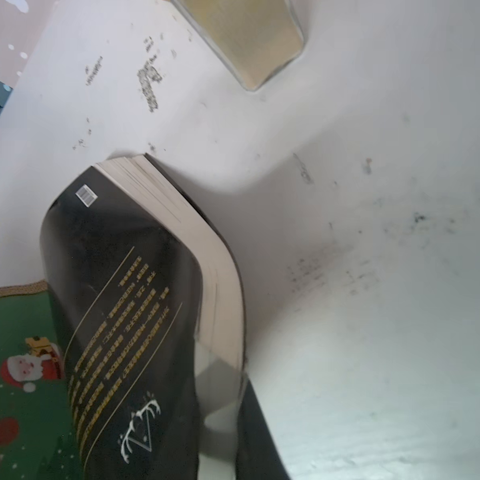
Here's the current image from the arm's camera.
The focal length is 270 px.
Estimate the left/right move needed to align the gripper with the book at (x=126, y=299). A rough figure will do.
Maybe 5 cm to the left.
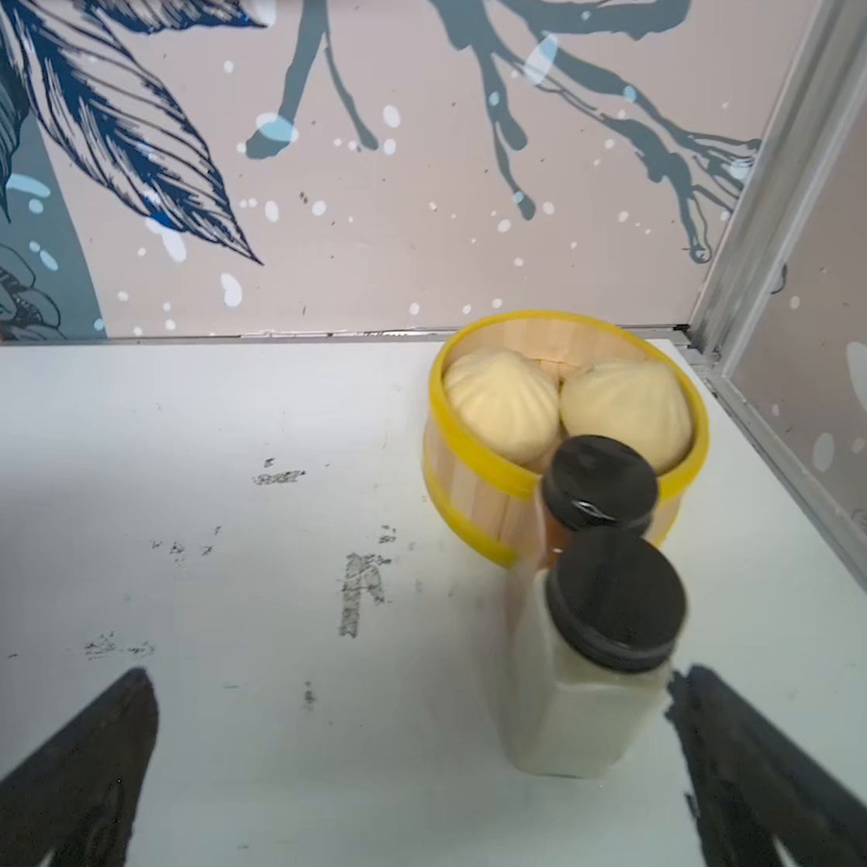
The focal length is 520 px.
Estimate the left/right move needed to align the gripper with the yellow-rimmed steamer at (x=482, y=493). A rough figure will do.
Maybe 3 cm to the right.
